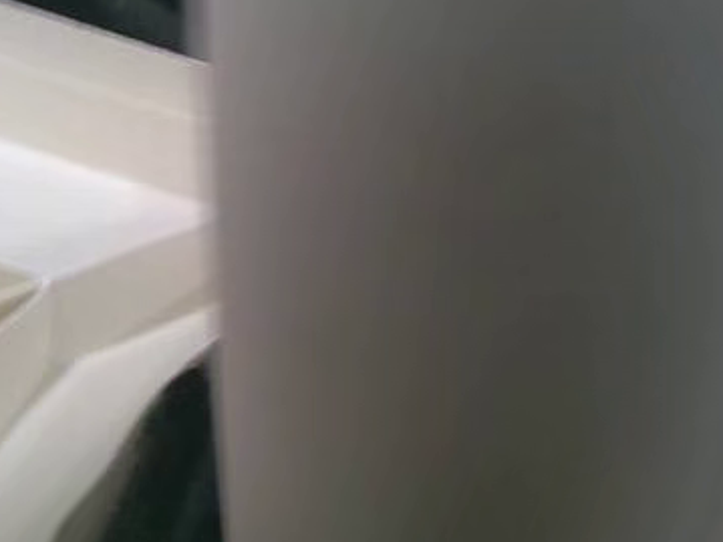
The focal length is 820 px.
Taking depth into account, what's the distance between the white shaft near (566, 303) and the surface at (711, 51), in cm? 1.8 cm
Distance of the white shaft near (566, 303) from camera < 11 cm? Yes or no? yes
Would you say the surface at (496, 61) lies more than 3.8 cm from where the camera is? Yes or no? yes
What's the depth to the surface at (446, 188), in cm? 5.2 cm
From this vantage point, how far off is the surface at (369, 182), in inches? 2.1 in
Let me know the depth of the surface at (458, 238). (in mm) 53 mm
